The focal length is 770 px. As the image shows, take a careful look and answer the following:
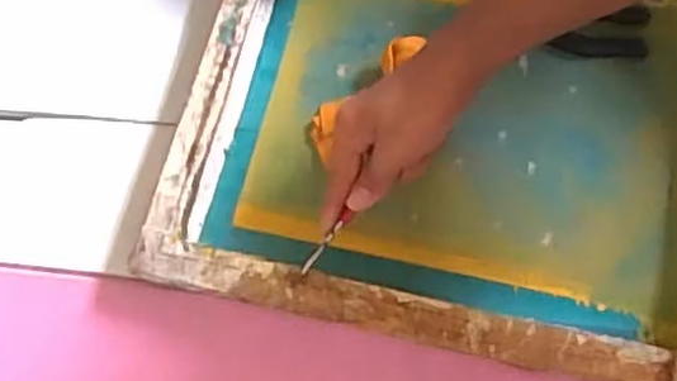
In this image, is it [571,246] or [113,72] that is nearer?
[571,246]

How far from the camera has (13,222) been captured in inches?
27.18

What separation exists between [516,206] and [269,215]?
0.198 m

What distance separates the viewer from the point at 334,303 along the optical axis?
0.578 metres

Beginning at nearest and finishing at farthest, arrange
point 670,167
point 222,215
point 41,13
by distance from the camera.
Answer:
point 670,167 → point 222,215 → point 41,13

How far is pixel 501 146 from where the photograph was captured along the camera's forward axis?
613 millimetres

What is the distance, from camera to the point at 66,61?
2.345 feet

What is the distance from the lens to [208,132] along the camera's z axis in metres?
0.639

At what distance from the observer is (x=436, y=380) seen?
58.9 cm

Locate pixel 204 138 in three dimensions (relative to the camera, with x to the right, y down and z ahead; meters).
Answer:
(-0.103, -0.043, 0.637)

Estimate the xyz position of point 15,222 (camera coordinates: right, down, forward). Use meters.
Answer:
(-0.259, 0.023, 0.689)

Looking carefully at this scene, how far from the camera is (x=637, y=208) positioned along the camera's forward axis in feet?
1.921

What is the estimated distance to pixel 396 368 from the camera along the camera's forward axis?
59.9 cm

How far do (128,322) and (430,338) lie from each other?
0.240m

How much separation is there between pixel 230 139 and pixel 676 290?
1.243ft

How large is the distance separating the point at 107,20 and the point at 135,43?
3.5cm

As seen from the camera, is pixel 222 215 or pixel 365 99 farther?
pixel 222 215

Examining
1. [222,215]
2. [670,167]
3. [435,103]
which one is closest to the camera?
[435,103]

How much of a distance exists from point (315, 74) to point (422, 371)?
0.257m

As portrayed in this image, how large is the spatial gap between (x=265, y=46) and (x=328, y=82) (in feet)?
0.232

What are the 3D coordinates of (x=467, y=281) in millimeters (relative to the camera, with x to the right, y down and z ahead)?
(100, 70, 596)

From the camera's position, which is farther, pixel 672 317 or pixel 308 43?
pixel 308 43

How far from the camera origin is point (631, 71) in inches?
23.46
